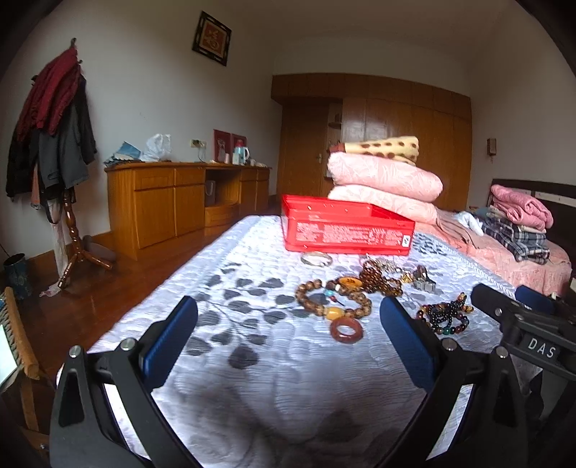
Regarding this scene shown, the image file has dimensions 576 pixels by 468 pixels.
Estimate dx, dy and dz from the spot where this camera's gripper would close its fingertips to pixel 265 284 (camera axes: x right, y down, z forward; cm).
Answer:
(-2.7, 2.0, 12.1)

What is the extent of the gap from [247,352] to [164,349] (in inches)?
3.51

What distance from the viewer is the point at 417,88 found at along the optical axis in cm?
266.5

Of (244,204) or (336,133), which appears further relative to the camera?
(336,133)

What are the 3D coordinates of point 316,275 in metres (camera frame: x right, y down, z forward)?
(0.035, 0.051, 0.284)

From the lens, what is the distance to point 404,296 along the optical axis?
0.788 ft

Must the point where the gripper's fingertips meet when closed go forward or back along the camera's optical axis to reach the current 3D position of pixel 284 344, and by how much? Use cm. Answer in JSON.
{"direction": "forward", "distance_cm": 2.8}

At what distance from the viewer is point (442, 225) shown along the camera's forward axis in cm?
96.9

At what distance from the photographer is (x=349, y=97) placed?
313.1cm

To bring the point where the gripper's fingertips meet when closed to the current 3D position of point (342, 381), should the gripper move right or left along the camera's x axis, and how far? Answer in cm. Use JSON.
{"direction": "right", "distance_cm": 3.6}

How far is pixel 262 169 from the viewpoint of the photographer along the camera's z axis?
2901mm

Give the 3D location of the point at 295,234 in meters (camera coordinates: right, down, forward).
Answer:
(0.009, -0.003, 0.358)

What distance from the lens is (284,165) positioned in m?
4.308

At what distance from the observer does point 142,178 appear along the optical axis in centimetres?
123.4

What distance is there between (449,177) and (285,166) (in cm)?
311.3

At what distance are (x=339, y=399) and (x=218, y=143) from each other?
2956 mm

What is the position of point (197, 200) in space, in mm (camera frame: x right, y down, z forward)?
(-818, -321, 1831)

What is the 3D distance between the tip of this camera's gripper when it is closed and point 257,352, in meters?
0.057

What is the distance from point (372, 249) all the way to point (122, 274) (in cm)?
145.8

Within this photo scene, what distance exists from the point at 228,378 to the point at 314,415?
0.059m

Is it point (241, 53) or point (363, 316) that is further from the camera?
point (241, 53)

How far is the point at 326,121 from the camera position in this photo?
3.770 meters

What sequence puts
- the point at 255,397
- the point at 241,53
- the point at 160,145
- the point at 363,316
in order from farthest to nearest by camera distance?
the point at 241,53 → the point at 160,145 → the point at 363,316 → the point at 255,397

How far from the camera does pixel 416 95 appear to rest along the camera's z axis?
106.62 inches

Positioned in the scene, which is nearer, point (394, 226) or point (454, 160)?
point (394, 226)

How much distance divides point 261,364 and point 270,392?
0.025 meters

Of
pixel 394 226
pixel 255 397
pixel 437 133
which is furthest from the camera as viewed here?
pixel 437 133
